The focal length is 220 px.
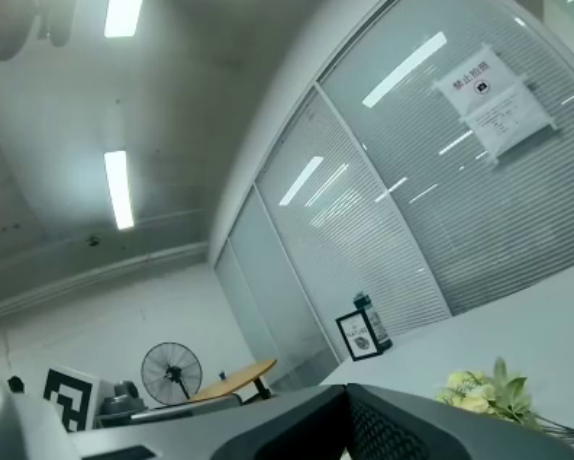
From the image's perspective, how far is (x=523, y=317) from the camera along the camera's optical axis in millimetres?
320

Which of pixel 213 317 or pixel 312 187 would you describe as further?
pixel 213 317

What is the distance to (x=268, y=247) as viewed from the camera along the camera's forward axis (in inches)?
89.56

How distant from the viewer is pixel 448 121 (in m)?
0.82

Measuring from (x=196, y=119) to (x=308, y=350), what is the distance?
122.10 inches

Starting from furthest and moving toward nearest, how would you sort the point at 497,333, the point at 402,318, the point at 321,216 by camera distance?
the point at 321,216 > the point at 402,318 > the point at 497,333

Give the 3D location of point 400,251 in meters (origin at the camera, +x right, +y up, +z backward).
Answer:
(0.617, -0.104, -1.088)

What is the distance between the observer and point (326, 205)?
153.1 cm

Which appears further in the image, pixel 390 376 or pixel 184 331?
pixel 184 331

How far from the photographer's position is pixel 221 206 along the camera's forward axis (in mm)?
3138

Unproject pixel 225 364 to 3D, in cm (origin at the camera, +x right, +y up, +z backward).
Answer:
(-113.0, -215.0, -326.8)

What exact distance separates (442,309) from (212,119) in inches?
130.73

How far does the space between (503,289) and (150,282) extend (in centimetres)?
457.2

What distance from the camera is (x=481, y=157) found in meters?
0.72

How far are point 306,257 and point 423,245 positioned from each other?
38.96 inches

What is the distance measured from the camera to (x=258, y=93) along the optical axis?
2092 millimetres

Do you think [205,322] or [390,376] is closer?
[390,376]

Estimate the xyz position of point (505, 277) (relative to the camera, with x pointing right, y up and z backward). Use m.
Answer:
(0.951, -0.169, -0.646)

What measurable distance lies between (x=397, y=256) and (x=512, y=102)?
0.94 metres

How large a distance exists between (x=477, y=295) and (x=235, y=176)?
256.8 centimetres

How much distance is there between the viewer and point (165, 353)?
8.266 ft

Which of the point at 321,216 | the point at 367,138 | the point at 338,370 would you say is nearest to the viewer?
the point at 338,370

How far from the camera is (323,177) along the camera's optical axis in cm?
152.4
